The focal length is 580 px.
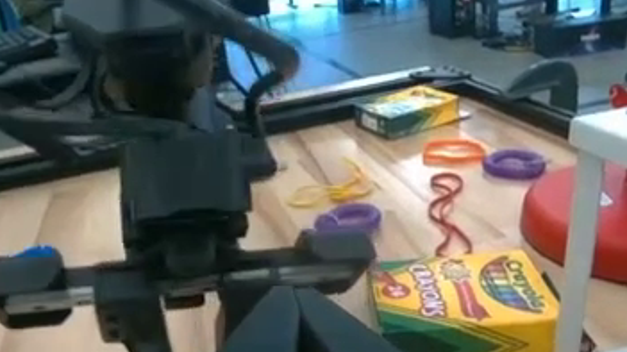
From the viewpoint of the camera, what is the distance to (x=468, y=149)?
0.606m

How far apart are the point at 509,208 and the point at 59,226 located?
40.8 centimetres

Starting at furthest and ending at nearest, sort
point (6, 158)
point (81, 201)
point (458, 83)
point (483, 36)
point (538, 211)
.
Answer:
point (483, 36) > point (458, 83) > point (6, 158) > point (81, 201) > point (538, 211)

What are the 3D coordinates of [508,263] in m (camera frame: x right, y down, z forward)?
(0.115, 0.053, 0.359)

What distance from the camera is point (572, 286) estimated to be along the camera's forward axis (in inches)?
11.02

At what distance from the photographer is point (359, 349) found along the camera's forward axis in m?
0.078

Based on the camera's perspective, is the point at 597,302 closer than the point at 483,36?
Yes

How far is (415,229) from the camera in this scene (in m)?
0.465

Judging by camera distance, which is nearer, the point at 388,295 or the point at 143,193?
the point at 143,193

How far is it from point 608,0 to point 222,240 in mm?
4431

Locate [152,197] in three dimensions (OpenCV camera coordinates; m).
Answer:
(-0.066, 0.009, 0.232)

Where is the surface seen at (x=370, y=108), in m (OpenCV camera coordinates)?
(0.064, -0.078, 0.695)

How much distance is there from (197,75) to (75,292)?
0.371ft

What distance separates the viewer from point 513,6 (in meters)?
4.348

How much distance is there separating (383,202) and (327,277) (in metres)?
0.239

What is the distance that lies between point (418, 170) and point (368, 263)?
12.18 inches

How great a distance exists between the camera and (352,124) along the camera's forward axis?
730mm

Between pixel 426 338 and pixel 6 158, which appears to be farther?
pixel 6 158

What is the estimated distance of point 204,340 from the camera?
14.02 inches

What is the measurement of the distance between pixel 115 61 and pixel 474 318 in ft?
0.721

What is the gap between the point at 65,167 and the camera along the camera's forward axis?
0.661m

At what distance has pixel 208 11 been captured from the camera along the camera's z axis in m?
0.226

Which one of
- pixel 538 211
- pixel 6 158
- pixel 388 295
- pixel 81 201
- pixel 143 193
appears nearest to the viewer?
pixel 143 193
